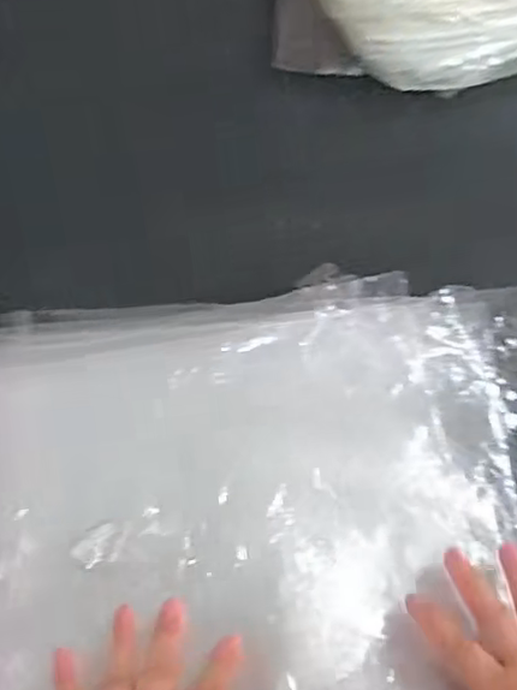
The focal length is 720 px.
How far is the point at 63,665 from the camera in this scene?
39.6 cm

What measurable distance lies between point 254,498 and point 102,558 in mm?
108

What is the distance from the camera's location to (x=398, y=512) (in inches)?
18.49

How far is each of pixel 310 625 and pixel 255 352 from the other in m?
0.206

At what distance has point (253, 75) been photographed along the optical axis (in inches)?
29.48

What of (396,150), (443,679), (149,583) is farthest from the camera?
(396,150)

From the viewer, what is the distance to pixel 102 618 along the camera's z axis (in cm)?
42.1

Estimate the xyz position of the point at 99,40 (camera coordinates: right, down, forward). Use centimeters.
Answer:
(-15.3, -28.2, 76.7)

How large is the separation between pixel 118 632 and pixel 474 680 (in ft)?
0.695

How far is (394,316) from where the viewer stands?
1.770 feet

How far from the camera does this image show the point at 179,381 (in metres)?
0.529

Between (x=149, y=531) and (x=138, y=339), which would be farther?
(x=138, y=339)

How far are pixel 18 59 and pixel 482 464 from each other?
0.588m

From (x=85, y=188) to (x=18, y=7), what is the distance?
0.203 m

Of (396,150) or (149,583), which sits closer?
(149,583)

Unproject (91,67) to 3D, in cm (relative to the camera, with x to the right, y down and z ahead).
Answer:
(-15.9, -25.4, 75.7)

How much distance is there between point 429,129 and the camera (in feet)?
2.398

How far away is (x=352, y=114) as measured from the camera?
0.741 metres

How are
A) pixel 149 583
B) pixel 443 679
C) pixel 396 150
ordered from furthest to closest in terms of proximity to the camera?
pixel 396 150, pixel 149 583, pixel 443 679

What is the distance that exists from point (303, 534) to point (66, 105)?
49.5 cm

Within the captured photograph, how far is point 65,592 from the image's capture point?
17.14 inches

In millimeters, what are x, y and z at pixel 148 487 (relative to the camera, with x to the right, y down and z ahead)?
(-76, 99, 485)

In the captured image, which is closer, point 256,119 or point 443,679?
point 443,679
